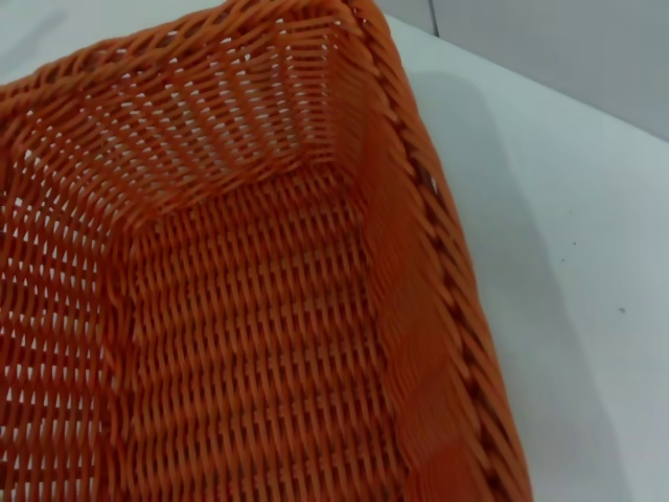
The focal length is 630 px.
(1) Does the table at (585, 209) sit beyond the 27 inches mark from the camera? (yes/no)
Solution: no
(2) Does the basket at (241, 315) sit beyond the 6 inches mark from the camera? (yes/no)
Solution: yes
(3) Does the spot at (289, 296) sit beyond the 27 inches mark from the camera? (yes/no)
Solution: no
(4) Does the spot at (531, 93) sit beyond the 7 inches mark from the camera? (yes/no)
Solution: yes
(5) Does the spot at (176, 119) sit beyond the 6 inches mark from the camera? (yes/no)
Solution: yes
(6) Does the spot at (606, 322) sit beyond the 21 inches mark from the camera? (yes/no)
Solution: no
